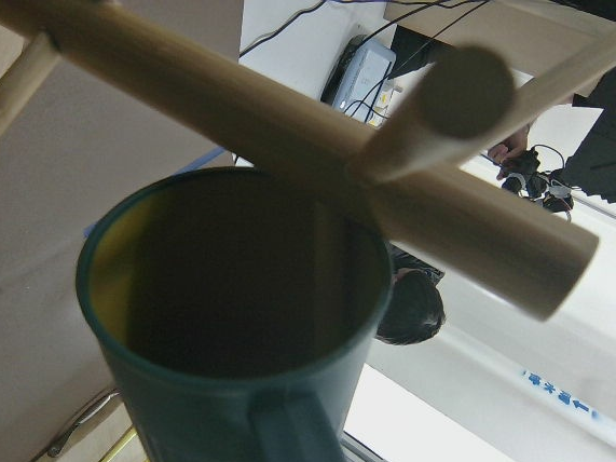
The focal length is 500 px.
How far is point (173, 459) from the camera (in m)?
0.118
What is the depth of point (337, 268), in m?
0.147
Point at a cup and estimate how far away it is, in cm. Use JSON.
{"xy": [233, 297], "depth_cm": 16.9}
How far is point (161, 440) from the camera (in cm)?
11.5
